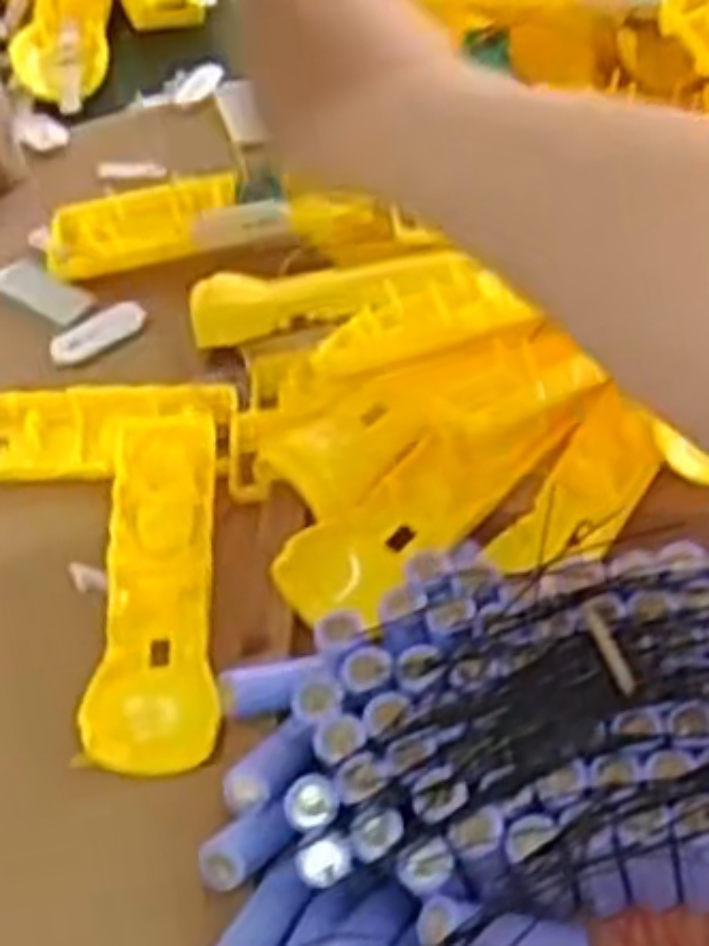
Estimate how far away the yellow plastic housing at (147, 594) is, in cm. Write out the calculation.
Endpoints: (145, 418), (149, 778)
True size ≈ 15.1 cm
Size in the image = √((149 − 145)² + (778 − 418)²) = 360 px
Focal length ≈ 1380 px
Depth = focal length × true size / size in the image = 1380 × 15.1 / 360 = 57.9 cm
